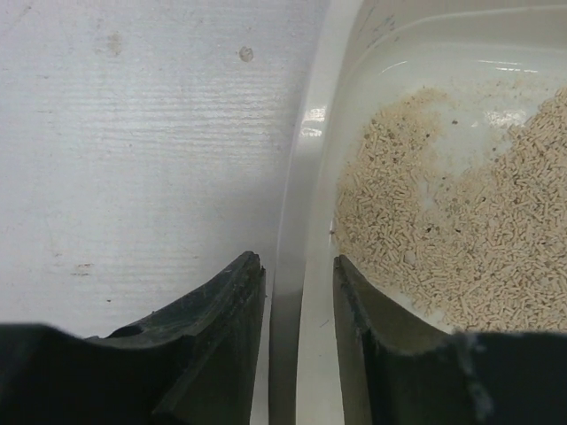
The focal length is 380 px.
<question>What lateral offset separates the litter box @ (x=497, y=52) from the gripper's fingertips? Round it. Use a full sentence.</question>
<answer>I need to move sideways to line up with the litter box @ (x=497, y=52), and the move is 10 centimetres right.</answer>
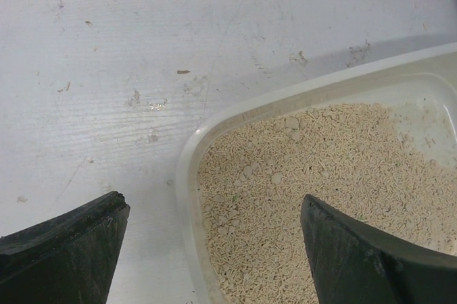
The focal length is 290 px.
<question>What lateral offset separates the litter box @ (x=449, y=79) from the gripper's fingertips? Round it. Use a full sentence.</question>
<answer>I need to move sideways to line up with the litter box @ (x=449, y=79), and the move is 25 centimetres right.</answer>
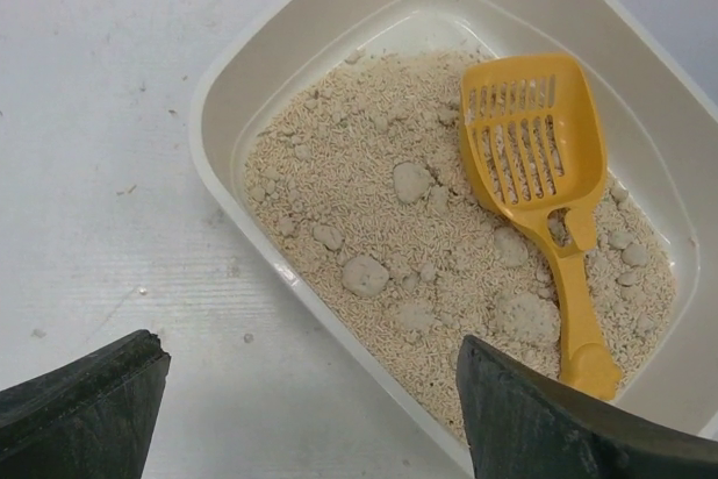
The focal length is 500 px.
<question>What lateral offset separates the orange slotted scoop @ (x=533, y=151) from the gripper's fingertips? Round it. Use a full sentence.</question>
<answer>I need to move sideways to line up with the orange slotted scoop @ (x=533, y=151), and the move is 16 centimetres right.</answer>
